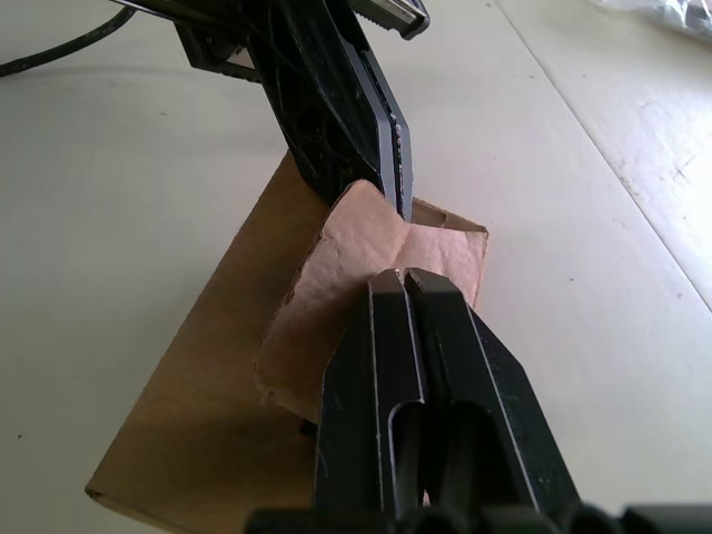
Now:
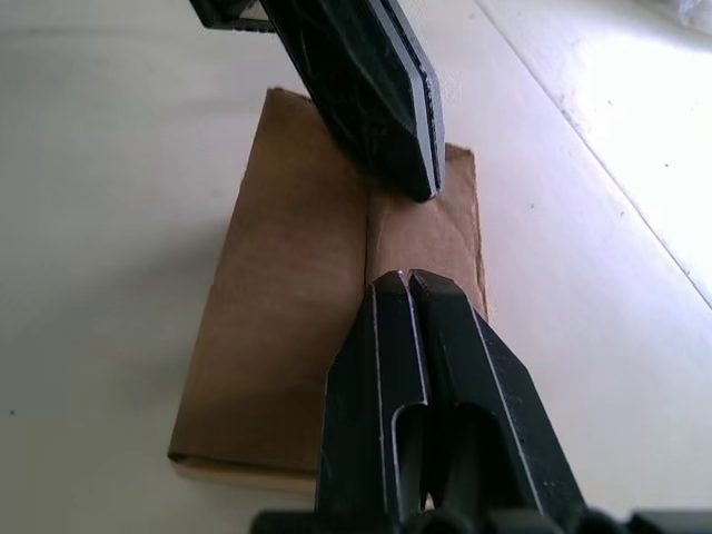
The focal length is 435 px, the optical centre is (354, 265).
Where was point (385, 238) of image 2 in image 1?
hidden
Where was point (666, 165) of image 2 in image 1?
out of view
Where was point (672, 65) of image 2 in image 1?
out of view
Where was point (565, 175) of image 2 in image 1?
[615, 248]
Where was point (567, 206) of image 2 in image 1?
[613, 282]
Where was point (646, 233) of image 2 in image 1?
[709, 319]
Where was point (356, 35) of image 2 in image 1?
moved
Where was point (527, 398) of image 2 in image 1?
on the gripper
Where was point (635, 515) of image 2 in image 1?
on the gripper
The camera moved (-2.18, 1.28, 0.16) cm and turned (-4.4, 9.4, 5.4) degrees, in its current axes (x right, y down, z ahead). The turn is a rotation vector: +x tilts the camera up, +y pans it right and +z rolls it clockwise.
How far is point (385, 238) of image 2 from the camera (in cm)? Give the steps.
Same point in image 1: hidden, so can't triangulate
Depth ~ 11.1 cm
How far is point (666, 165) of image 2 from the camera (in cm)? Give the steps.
Same point in image 1: out of view, so can't triangulate
Depth ~ 26.9 cm
